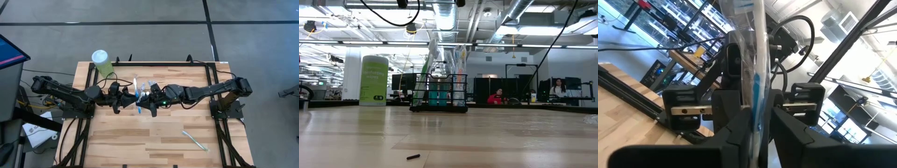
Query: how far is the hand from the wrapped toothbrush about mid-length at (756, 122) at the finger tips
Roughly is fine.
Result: 1 centimeter, roughly.
